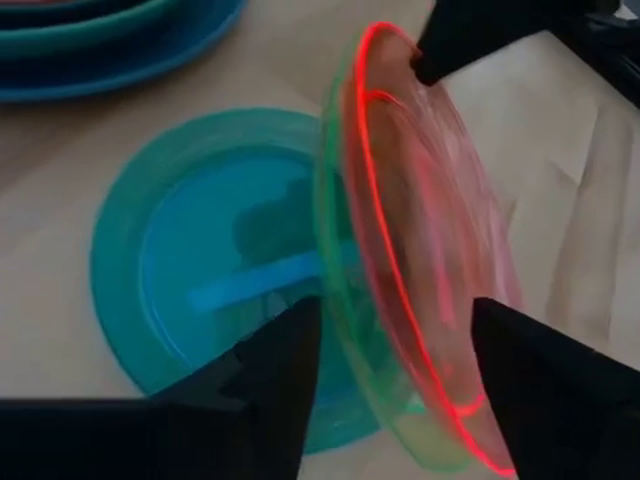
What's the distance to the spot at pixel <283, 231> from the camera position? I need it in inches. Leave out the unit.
8.0
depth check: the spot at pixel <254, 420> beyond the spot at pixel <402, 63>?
No
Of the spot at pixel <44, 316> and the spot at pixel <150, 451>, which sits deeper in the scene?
spot at pixel <44, 316>
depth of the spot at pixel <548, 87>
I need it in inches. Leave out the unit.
13.6
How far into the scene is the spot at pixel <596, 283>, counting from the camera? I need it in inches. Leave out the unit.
10.7
